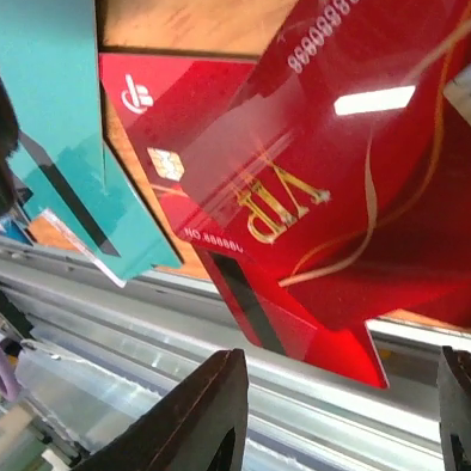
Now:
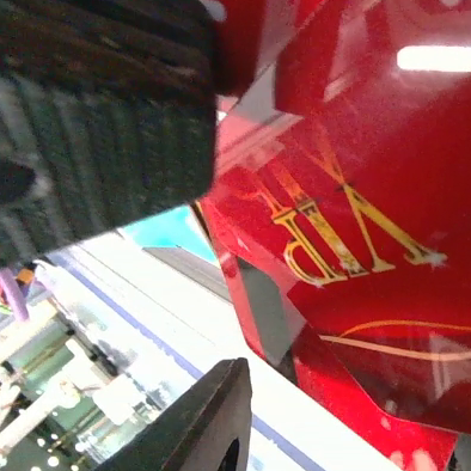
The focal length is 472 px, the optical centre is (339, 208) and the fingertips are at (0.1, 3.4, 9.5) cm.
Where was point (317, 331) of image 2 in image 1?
[277, 279]
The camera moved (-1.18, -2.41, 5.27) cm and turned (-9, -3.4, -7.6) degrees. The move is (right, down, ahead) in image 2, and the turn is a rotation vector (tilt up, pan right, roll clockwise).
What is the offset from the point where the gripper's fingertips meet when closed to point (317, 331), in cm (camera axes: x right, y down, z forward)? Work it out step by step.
Same point in image 1: (277, 279)
Lens distortion: small
With the camera's turn undone = (277, 279) rotated by (9, 3.4, 7.6) degrees = (302, 198)
Parallax in y = 198 − 331 = -133 px
Pixels from centre = 198 − 208 = -10 px
Depth = (focal length × move down − pixels from centre × move ahead) / parallax = (472 × (-2.41) − (-10) × 5.27) / (-133) = (-1137.52 − (-52.7)) / (-133) = -1084.82 / (-133) = 8.2 cm
Right of the camera = (x − centre x) × depth / focal length = (317 − 339) × 8.2 / 472 = -0.4 cm
Down from the camera = (y − centre y) × depth / focal length = (331 − 208) × 8.2 / 472 = 2.1 cm
From the fingertips = (right, down, depth) − fingertips = (-0.4, 2.1, 8.2) − (0.1, 3.4, 9.5) = (-0.5, -1.3, -1.3) cm
Between the fingers? maybe
